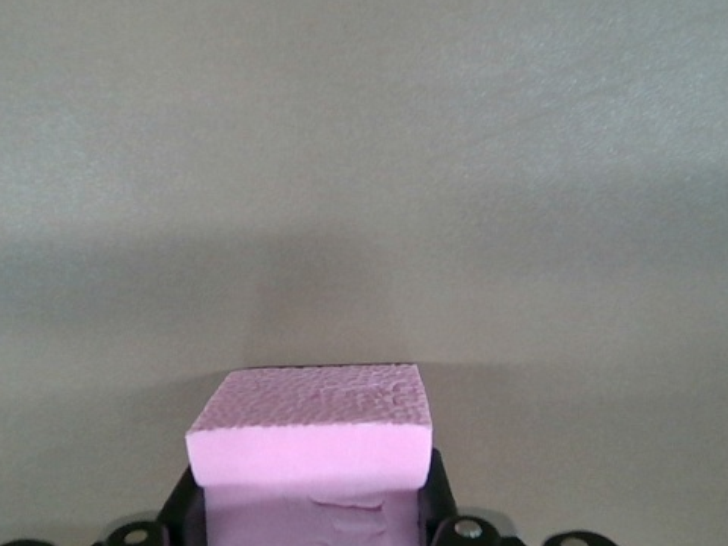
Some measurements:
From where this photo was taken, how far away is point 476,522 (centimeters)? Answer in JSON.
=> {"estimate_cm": 11.8}
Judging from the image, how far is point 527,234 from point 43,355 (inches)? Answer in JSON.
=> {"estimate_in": 6.5}
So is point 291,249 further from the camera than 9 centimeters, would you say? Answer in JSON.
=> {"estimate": true}
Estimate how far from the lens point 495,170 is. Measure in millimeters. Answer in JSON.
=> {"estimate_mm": 185}
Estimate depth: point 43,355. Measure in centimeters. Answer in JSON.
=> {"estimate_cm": 19.4}
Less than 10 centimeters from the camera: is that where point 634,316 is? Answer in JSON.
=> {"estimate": false}
